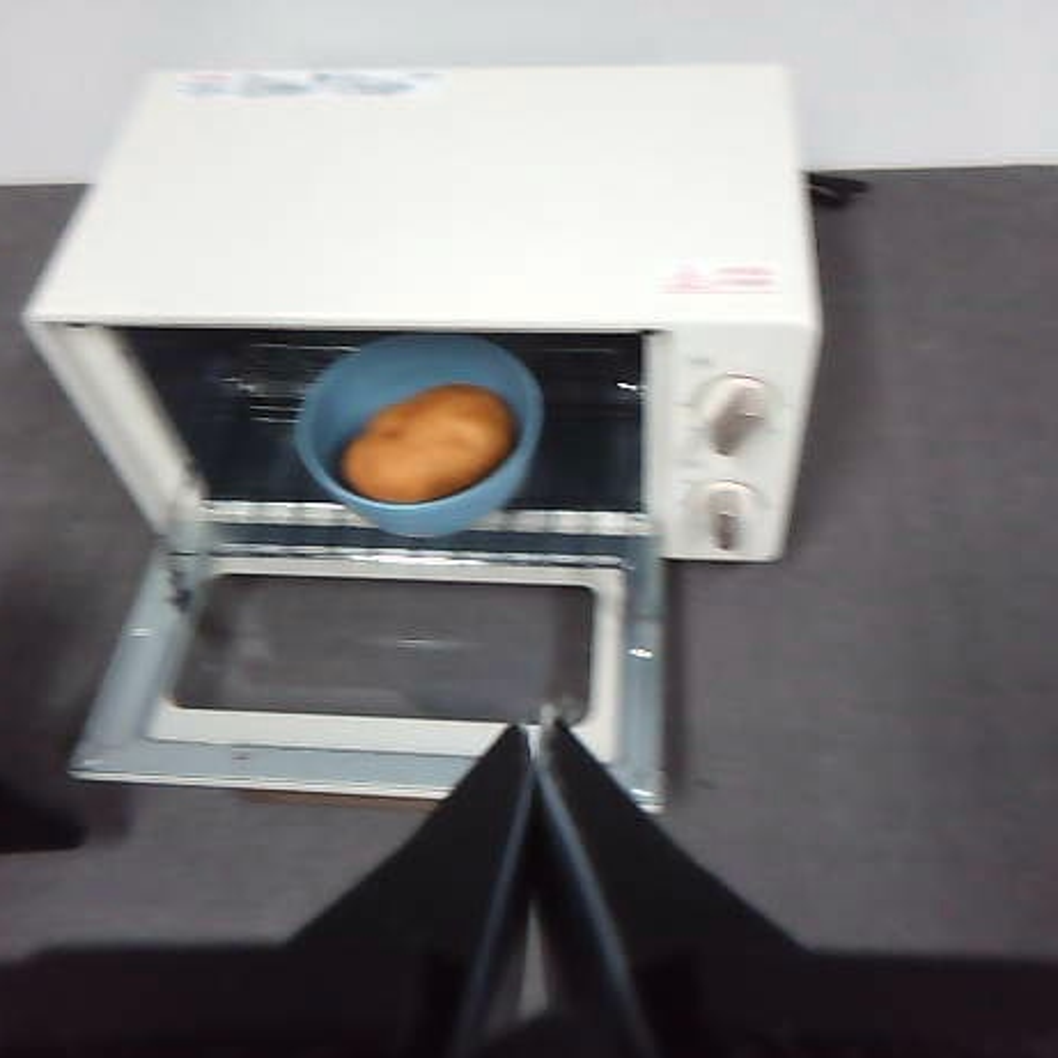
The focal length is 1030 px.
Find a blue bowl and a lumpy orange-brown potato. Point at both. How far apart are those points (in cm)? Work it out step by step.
Blue bowl: at (384, 372), depth ≈ 54.6 cm
Lumpy orange-brown potato: at (430, 446), depth ≈ 50.9 cm
Difference across the image ≈ 5.1 cm
Depth difference = 54.6 − 50.9 = 3.7 cm
Straight-line distance = √(difference across the image² + depth difference²) = √(5.1² + 3.7²) = 6.3 cm
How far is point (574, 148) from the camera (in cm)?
52.7
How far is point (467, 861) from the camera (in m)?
0.092
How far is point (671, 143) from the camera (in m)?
0.525
